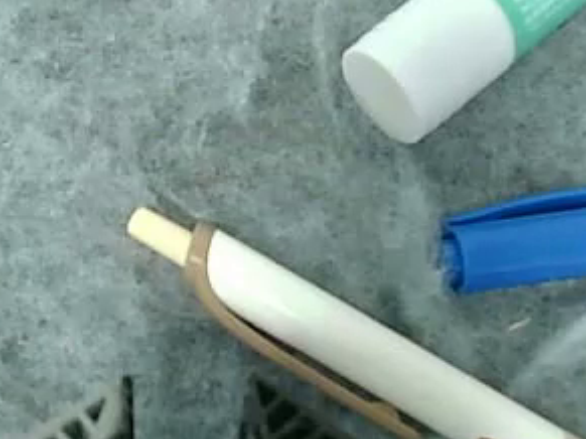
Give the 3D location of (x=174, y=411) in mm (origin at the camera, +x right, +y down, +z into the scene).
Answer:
(-21, 33, 155)

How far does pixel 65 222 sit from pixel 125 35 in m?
0.04

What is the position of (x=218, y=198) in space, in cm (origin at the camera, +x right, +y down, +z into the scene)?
(-1.4, -0.4, 16.7)

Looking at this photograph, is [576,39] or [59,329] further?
[576,39]

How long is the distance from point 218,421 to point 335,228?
0.04 metres

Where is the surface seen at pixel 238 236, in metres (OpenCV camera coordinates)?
(-0.010, 0.003, 0.165)

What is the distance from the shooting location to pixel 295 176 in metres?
0.17

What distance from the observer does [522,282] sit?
0.16 metres

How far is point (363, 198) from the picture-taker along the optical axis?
16.9 cm

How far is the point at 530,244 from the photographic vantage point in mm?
161

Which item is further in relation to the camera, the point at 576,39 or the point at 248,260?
the point at 576,39

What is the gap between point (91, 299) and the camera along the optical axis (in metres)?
0.16

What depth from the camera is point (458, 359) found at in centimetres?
16.1

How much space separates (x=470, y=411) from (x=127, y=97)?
85 millimetres

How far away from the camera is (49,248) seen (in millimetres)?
163

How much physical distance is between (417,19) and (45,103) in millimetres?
69

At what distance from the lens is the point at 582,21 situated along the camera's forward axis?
18.5cm

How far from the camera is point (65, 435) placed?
0.12 m

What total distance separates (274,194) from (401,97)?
0.03 metres
